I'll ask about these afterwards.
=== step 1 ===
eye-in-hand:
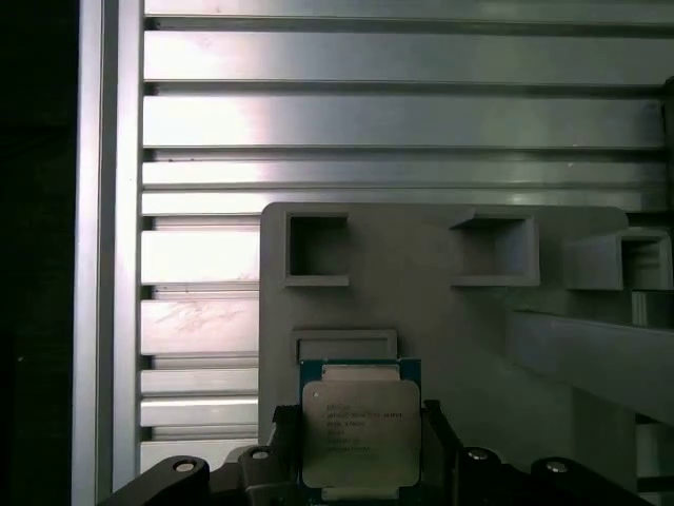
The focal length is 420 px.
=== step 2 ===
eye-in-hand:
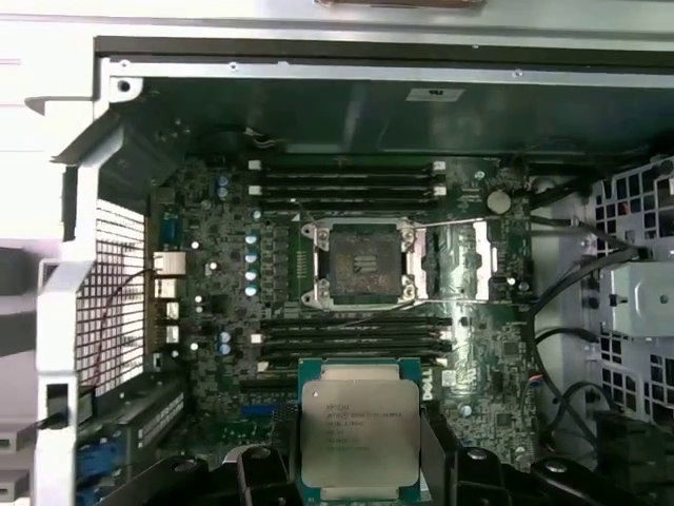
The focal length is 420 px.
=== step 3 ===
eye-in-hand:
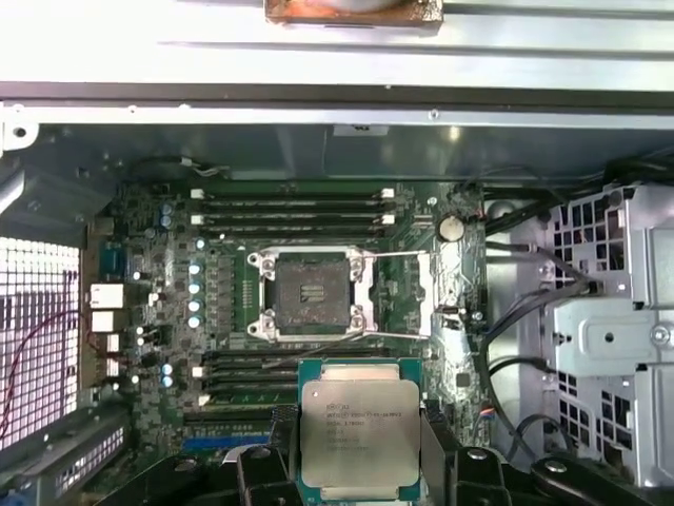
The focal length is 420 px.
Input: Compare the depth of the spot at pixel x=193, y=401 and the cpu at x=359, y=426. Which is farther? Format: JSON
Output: {"result": "spot at pixel x=193, y=401"}
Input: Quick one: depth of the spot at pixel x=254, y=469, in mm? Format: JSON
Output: {"result_mm": 99}
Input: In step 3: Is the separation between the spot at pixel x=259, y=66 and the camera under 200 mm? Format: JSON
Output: {"result": false}
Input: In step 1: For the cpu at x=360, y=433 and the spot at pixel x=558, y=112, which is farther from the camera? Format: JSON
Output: {"result": "spot at pixel x=558, y=112"}
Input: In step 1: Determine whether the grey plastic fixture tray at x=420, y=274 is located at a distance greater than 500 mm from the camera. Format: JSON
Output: {"result": false}
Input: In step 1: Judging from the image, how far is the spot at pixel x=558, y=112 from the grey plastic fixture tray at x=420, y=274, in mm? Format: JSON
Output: {"result_mm": 135}
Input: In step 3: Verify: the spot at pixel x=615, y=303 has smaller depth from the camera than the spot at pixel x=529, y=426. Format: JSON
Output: {"result": true}
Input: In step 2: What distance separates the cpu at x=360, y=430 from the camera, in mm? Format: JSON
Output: {"result_mm": 149}
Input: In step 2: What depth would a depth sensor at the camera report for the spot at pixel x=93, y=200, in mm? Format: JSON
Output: {"result_mm": 202}
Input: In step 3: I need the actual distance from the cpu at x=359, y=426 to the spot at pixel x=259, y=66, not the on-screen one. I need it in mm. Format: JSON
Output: {"result_mm": 323}
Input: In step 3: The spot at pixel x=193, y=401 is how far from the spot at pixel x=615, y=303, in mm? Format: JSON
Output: {"result_mm": 309}
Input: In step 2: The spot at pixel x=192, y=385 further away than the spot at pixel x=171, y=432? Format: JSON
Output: {"result": true}
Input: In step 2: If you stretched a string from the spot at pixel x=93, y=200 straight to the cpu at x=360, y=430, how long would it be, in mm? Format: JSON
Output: {"result_mm": 164}
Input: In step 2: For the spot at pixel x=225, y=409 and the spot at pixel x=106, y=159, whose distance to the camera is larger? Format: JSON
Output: {"result": "spot at pixel x=225, y=409"}
